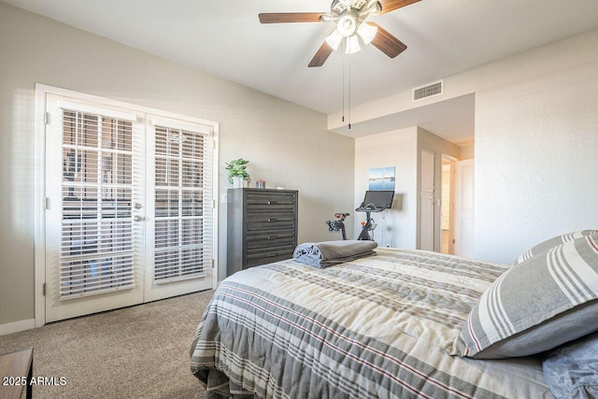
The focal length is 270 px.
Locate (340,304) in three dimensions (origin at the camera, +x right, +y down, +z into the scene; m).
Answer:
(0.17, 0.42, 1.07)

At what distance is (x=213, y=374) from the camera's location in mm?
1328

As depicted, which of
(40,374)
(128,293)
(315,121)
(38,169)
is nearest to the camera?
(40,374)

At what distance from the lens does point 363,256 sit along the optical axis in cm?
200

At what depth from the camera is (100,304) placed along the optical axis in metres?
2.60

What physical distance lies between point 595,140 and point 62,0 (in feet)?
15.7

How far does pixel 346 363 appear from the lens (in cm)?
84

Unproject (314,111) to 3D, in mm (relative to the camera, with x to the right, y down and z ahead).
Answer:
(265, -1512, 4594)

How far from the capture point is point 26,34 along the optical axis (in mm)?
2279

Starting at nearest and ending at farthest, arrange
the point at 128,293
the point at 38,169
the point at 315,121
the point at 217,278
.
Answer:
the point at 38,169 → the point at 128,293 → the point at 217,278 → the point at 315,121

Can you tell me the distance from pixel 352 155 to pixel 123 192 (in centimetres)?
394

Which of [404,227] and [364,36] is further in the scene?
[404,227]

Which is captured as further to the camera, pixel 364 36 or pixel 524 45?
pixel 524 45

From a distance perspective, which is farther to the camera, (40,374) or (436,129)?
(436,129)

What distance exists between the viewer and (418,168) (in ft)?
14.7

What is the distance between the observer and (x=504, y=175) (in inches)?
115

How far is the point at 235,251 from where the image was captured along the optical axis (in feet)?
10.6

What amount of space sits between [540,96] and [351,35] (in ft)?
7.11

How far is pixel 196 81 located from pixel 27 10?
145 cm

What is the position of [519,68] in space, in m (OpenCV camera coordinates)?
(2.34, -1.38, 2.82)

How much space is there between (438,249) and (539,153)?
304 cm

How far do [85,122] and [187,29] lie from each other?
1313 mm

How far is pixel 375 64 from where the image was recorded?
10.1 feet
